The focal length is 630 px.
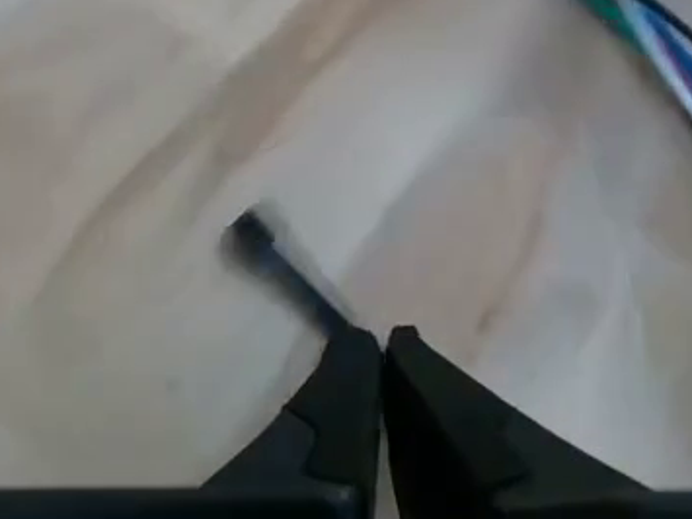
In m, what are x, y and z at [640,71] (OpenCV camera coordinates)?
(0.067, -0.043, 0.146)

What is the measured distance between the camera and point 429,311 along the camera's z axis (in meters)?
0.112

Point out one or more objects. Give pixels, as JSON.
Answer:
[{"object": "thin black zip tie", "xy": [291, 281]}]

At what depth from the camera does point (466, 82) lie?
0.438 ft

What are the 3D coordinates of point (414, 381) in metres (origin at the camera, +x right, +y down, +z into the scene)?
(0.009, 0.016, 0.084)

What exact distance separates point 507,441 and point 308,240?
55mm

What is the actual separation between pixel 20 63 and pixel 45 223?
0.033 metres

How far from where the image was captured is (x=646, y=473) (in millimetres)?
111

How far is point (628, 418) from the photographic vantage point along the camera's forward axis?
0.114m

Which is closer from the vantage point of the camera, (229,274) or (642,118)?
(229,274)

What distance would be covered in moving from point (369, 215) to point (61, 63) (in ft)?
0.208

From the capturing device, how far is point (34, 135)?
0.108m

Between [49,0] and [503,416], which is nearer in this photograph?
[503,416]

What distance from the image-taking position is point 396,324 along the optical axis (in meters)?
0.109

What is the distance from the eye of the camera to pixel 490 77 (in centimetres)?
13.6

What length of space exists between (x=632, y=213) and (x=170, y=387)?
0.096 metres

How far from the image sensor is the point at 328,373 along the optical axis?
0.278ft

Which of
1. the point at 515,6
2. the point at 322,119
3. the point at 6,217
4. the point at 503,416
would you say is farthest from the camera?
the point at 515,6
